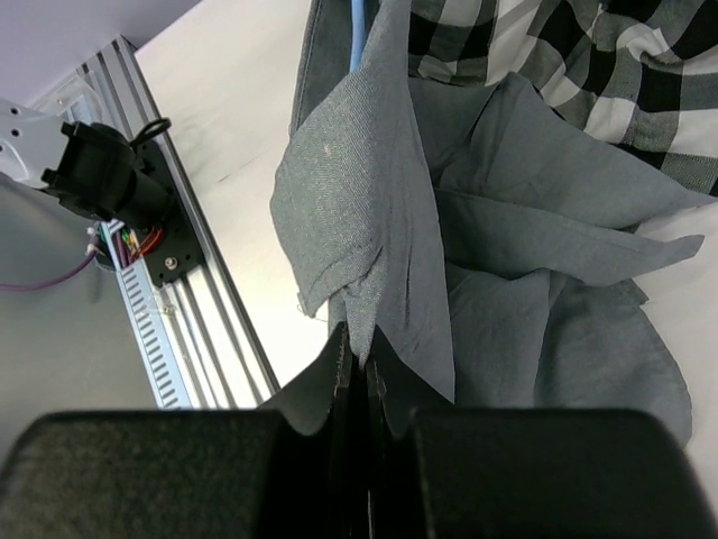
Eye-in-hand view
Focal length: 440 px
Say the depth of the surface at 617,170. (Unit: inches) Approx. 13.1 inches.
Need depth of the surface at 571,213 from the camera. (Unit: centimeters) Approx. 34.2 centimeters.
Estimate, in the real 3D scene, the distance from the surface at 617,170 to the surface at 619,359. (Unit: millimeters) Approx. 148 millimeters.
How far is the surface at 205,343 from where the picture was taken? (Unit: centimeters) Approx. 48.4 centimeters.
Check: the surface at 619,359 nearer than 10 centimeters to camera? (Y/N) N.
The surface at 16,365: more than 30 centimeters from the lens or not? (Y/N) Y.
